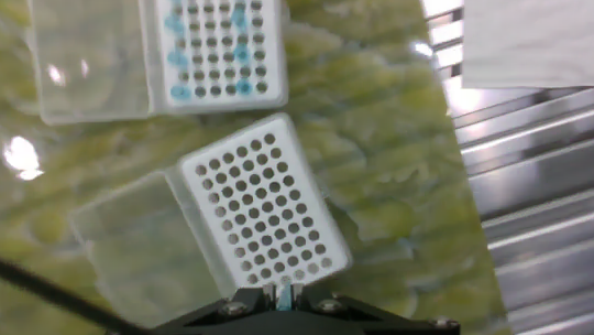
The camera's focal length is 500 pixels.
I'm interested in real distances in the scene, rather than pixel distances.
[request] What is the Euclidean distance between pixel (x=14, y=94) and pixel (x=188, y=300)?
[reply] 0.215 meters
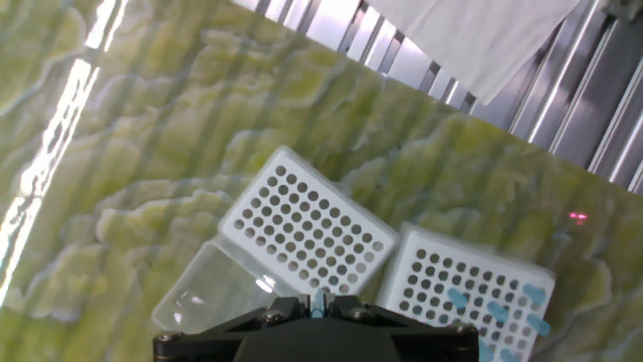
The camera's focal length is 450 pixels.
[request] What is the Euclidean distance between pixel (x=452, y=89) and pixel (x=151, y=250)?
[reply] 0.299 meters
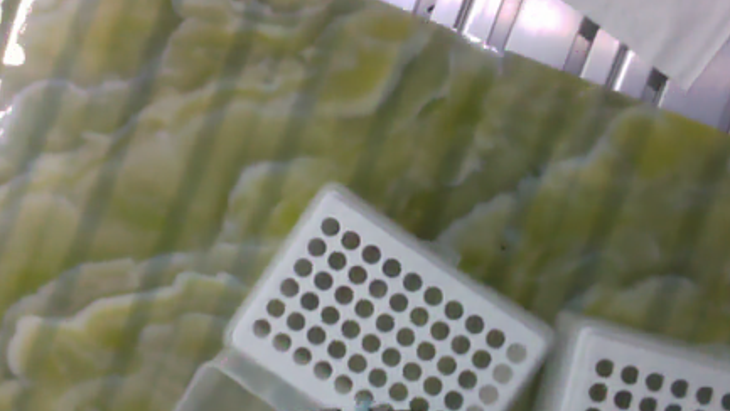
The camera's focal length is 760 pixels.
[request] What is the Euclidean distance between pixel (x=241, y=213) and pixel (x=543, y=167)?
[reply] 0.149 meters
